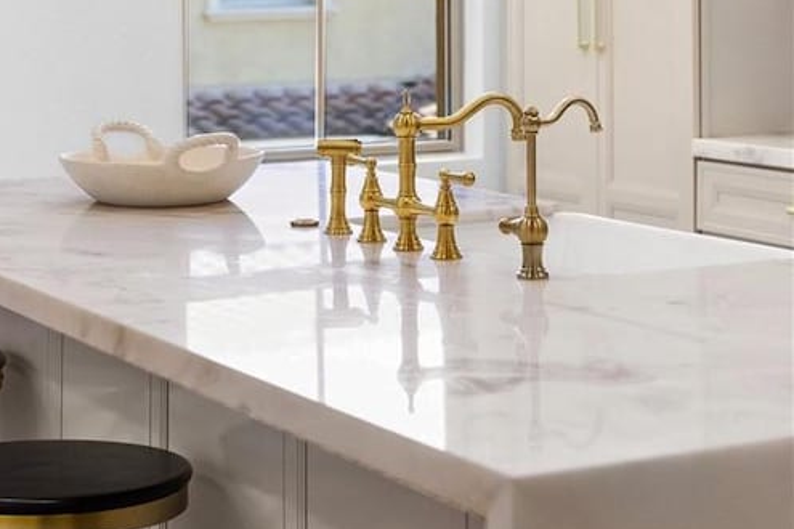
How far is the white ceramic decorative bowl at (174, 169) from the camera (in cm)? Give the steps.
Edge pixels: (61, 159), (251, 178)
Physical size ≈ 34.2 cm
Size in pixels = sqrt((251 - 61)^2 + (178 - 159)^2) = 191 px
Focal length ≈ 1820 px
Depth = focal length * physical size / size in pixels = 1820 * 34.2 / 191 = 325.9 cm
